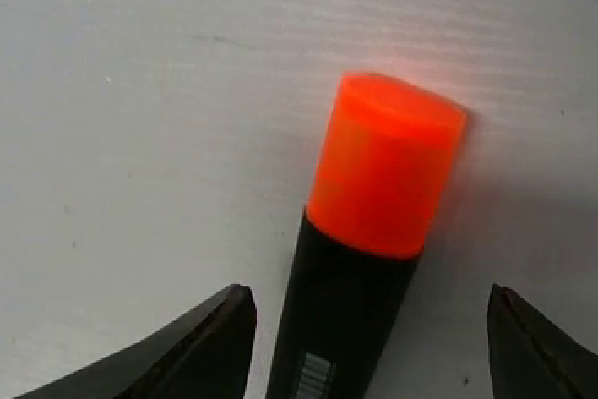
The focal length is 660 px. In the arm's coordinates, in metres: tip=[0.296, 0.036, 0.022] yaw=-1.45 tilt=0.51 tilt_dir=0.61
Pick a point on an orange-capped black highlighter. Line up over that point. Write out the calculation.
Orange-capped black highlighter: at (364, 234)
Going straight down, the gripper lands at: (369, 301)
Error right in the picture: about 0.000 m
Error up in the picture: about 0.018 m
Picture right, in the arm's axes = (cos(yaw), sin(yaw)) = (cos(-1.45), sin(-1.45)) = (0.121, -0.993)
Picture up, in the arm's axes = (-sin(yaw), cos(yaw)) = (0.993, 0.121)
Move = error right * picture right + error up * picture up = 0.000 * (0.121, -0.993) + 0.018 * (0.993, 0.121) = (0.018, 0.002) m
Goal = tip + move = (0.296, 0.036) + (0.018, 0.002) = (0.314, 0.038) m
Distance to move = sqrt(0.018^2 + 0.002^2) = 0.018 m
Lined up before the move (within 0.02 m)? 0.018 < 0.02, so yes
